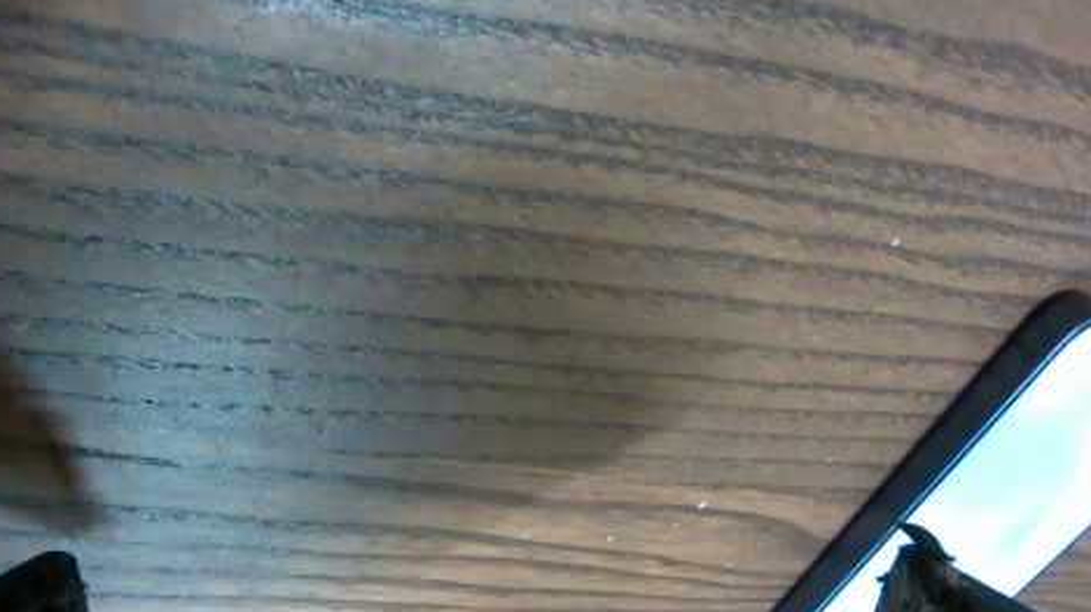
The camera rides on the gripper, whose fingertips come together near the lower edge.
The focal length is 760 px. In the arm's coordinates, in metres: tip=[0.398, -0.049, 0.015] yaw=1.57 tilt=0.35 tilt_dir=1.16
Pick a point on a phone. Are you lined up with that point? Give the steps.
Phone: at (1078, 409)
Spot straight below the gripper: (403, 464)
Offset right in the image ≈ 0.141 m
Offset up in the image ≈ -0.019 m (as if seen from straight overhead; perspective puts the point's pixel above the landing spot)
Image right, in the arm's axes = (cos(yaw), sin(yaw)) = (cos(1.57), sin(1.57)) = (0.001, 1.000)
Image up, in the arm's axes = (-sin(yaw), cos(yaw)) = (-1.000, 0.001)
Move = offset right · image right + offset up · image up = 0.141 · (0.001, 1.000) + (-0.019) · (-1.000, 0.001) = (0.019, 0.141) m
Goal = tip + move = (0.398, -0.049) + (0.019, 0.141) = (0.417, 0.092) m
Distance to move = √(0.019² + 0.141²) = 0.142 m
Lined up (within 0.02 m)? 0.142 ≥ 0.02, so no
